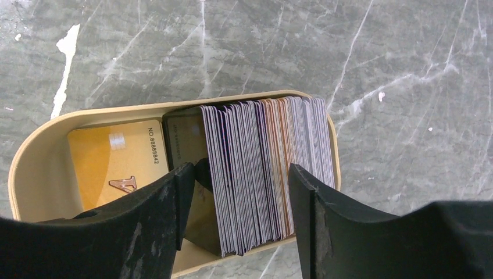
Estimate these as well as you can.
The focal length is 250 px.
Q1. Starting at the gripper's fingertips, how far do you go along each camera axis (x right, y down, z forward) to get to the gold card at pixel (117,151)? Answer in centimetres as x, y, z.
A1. (-8.6, -1.0, 2.3)

